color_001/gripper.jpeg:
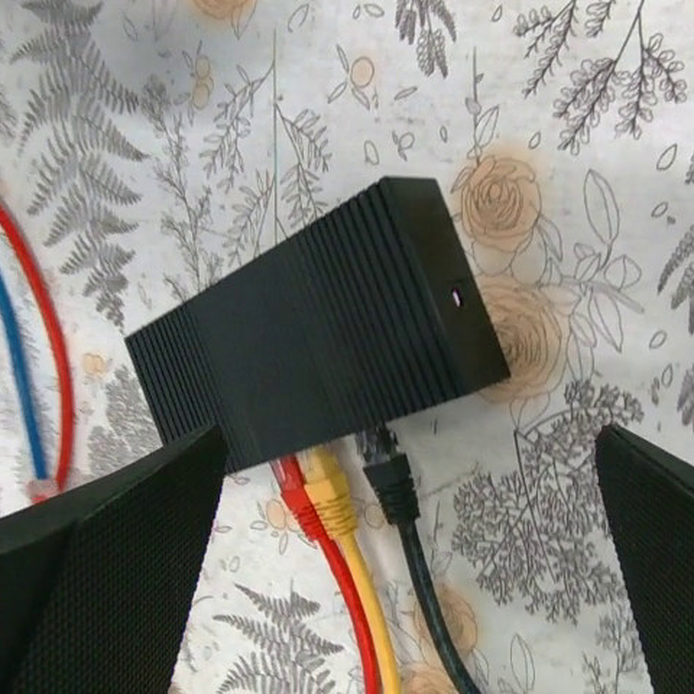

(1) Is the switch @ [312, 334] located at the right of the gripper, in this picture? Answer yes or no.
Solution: no
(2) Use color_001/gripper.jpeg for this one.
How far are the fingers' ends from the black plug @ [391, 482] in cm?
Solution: 5.9 cm
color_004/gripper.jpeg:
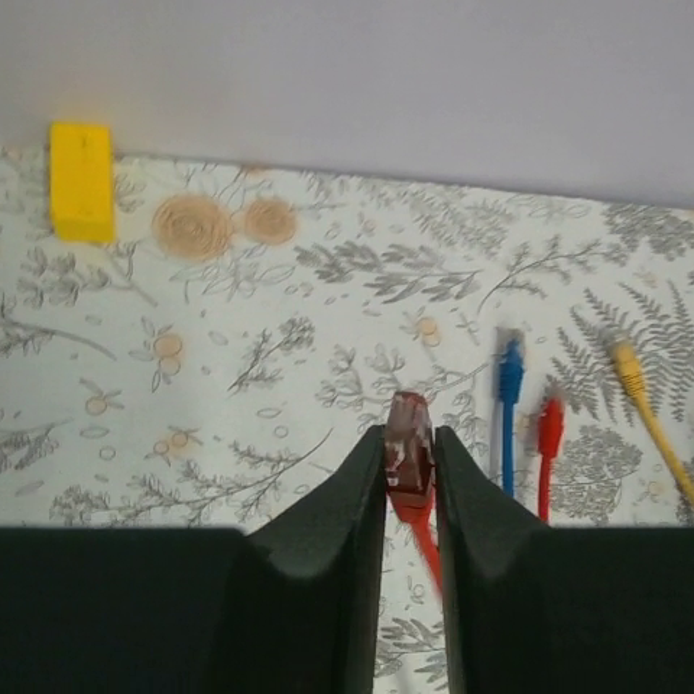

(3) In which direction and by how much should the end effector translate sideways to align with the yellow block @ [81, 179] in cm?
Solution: 15.7 cm to the left
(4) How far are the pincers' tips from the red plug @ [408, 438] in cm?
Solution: 1.5 cm
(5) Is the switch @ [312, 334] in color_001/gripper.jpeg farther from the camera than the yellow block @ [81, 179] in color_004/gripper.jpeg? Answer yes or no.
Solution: no
